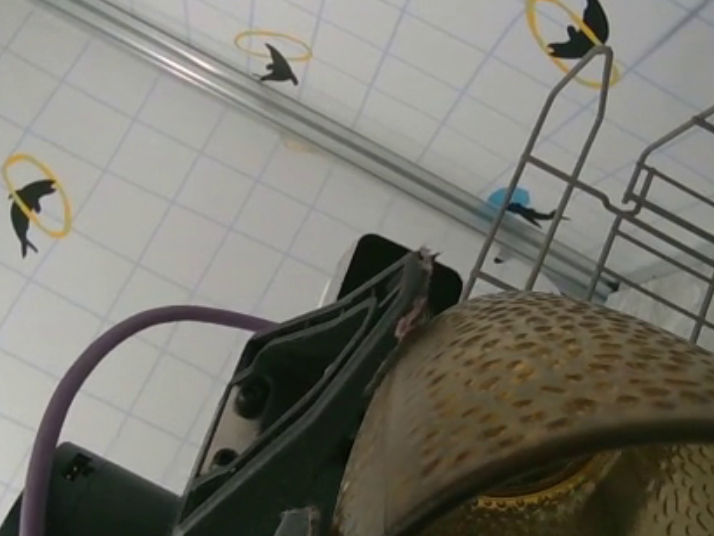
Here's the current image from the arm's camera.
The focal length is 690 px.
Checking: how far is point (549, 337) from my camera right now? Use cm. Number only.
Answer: 9.0
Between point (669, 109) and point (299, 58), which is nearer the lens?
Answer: point (669, 109)
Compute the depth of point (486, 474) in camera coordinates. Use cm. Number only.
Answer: 6.5
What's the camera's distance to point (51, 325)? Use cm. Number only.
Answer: 76.5
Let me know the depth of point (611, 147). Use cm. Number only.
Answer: 65.4
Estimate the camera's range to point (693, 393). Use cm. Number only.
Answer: 7.0
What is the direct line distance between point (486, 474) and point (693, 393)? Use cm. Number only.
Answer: 2.3
